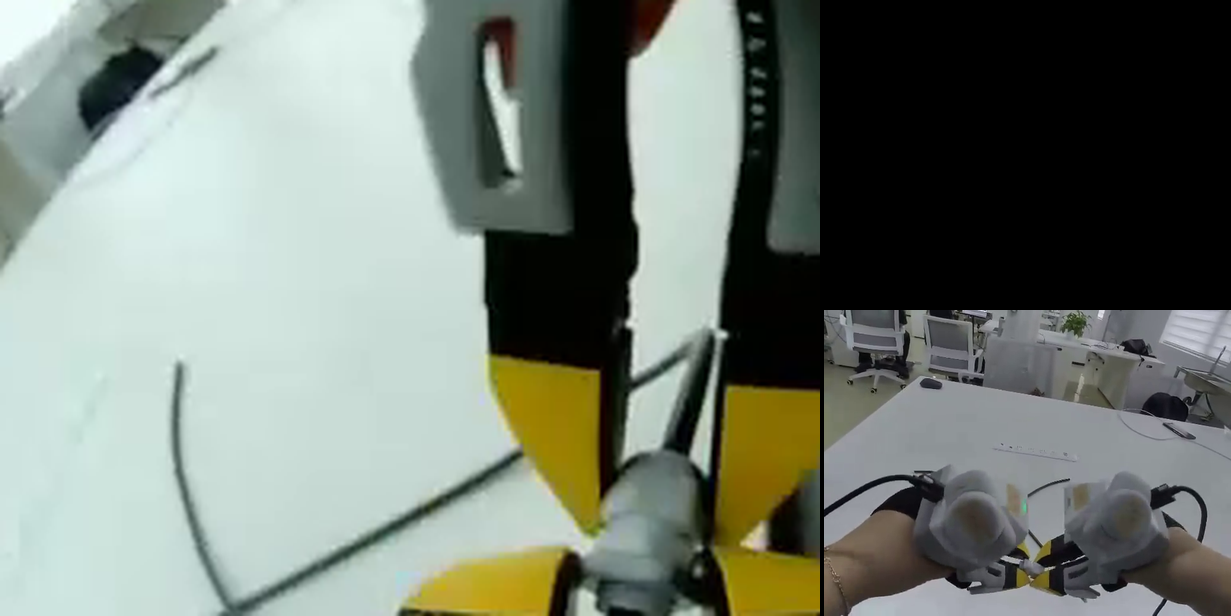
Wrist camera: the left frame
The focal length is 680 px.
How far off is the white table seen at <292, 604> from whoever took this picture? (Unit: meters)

0.345 meters

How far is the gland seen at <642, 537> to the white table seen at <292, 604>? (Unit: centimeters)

28.8 centimeters

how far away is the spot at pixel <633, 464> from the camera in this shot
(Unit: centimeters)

11.7 centimeters

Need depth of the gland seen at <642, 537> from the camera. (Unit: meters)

0.107 meters

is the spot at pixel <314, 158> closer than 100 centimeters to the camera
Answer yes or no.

yes

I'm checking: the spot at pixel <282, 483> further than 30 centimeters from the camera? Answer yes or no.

yes

